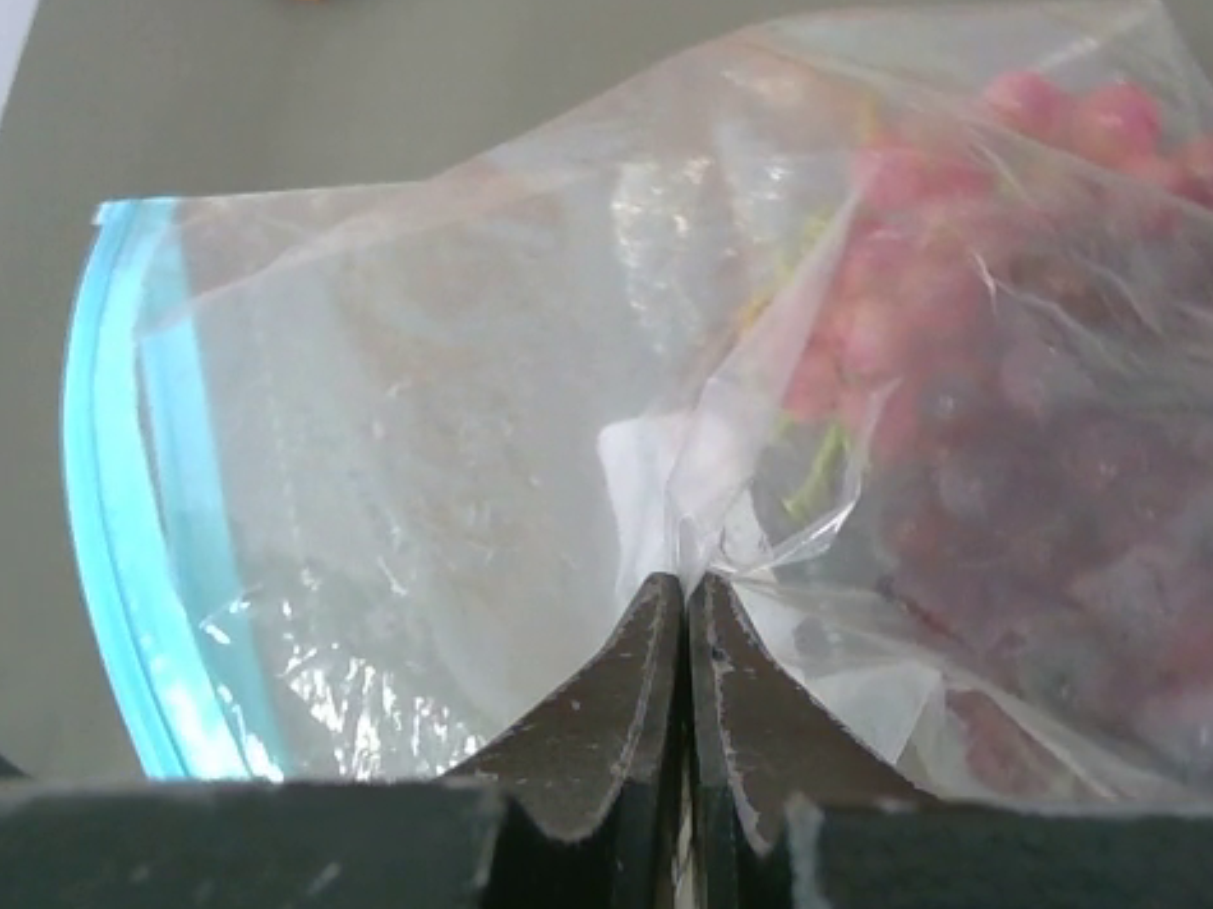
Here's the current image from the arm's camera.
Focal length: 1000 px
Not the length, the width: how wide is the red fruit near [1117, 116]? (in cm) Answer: 2.2
